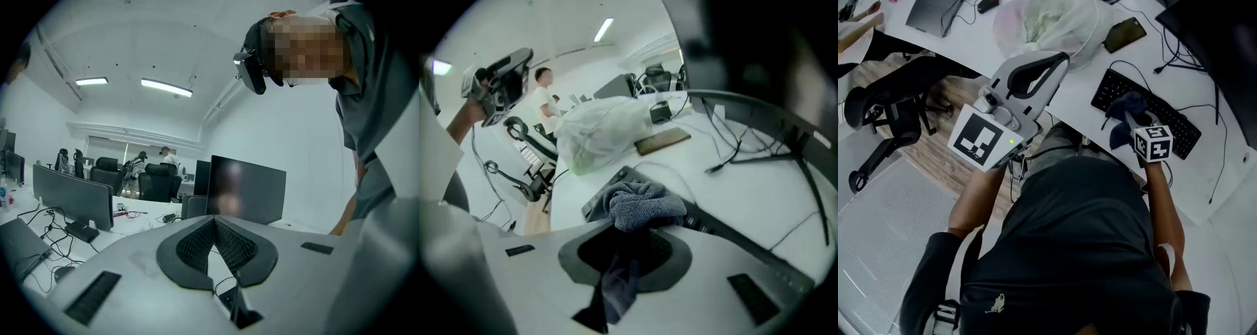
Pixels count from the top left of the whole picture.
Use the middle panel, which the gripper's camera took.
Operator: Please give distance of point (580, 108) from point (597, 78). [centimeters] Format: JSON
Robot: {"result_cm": 436.4}
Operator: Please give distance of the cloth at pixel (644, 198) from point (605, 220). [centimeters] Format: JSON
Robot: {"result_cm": 4.4}
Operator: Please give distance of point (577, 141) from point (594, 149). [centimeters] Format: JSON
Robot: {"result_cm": 5.9}
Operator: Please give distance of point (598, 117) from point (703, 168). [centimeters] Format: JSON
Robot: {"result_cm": 27.7}
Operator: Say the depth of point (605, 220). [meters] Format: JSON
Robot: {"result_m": 0.090}
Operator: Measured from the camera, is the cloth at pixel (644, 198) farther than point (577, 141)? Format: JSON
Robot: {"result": false}
